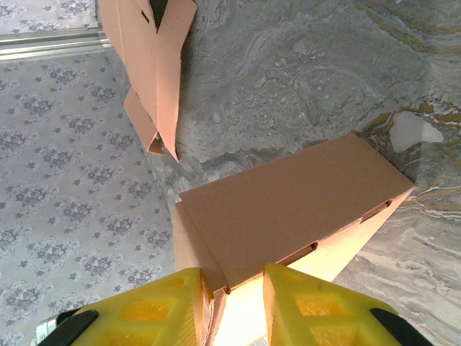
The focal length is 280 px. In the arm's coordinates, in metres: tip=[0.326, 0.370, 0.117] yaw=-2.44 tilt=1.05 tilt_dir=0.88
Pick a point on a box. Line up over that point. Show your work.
Box: at (287, 209)
Where the gripper would land: (301, 244)
Gap right in the picture ≈ -0.009 m
Gap up in the picture ≈ 0.011 m
Picture right, in the arm's axes = (cos(yaw), sin(yaw)) = (cos(-2.44), sin(-2.44)) = (-0.764, -0.645)
Picture up, in the arm's axes = (-sin(yaw), cos(yaw)) = (0.645, -0.764)
Move = gap right × picture right + gap up × picture up = -0.009 × (-0.764, -0.645) + 0.011 × (0.645, -0.764) = (0.014, -0.003) m
New position = tip + move = (0.326, 0.370) + (0.014, -0.003) = (0.340, 0.367) m
Distance to move = √(0.014² + (-0.003)²) = 0.014 m
Lined up before moving (within 0.02 m)? 0.014 < 0.02, so yes
